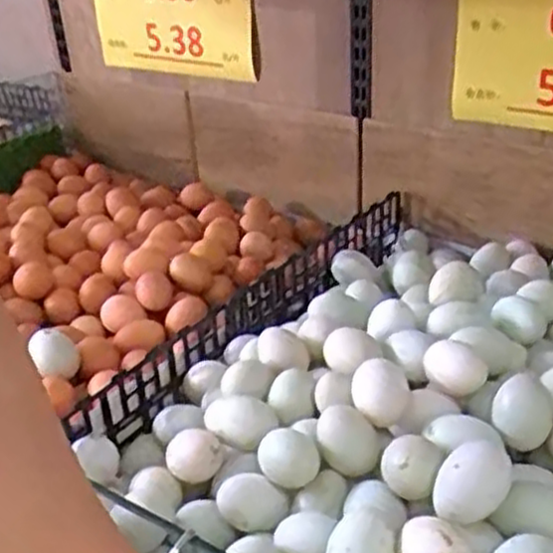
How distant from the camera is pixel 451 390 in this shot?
62.2cm

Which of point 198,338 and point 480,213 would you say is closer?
point 198,338

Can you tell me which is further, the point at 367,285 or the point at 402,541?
the point at 367,285

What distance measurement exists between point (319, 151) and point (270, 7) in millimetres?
192

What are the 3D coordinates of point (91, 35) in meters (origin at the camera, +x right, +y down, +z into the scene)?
(-0.270, -0.349, 1.161)

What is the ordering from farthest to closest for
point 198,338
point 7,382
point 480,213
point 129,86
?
point 129,86 > point 480,213 > point 198,338 > point 7,382

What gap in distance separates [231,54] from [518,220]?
1.397 feet

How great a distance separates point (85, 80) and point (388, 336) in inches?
28.90

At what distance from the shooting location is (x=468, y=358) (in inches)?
24.12

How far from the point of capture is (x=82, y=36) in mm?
1170

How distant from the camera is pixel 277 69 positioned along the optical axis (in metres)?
0.982

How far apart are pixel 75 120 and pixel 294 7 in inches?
18.65

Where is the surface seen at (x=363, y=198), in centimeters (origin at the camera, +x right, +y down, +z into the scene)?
(12.3, -11.0, 112.0)

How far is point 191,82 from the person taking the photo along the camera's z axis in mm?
1100

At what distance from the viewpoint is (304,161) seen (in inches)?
41.46

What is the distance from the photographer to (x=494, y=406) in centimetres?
59.9

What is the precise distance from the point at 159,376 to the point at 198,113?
500mm

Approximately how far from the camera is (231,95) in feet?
3.492

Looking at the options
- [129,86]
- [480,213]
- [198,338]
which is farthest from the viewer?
[129,86]

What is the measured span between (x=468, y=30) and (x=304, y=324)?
384 mm

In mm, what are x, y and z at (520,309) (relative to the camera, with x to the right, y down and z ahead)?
(226, 31, 724)

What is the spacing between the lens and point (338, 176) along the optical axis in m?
1.056

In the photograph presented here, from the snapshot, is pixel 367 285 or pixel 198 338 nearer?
pixel 198 338
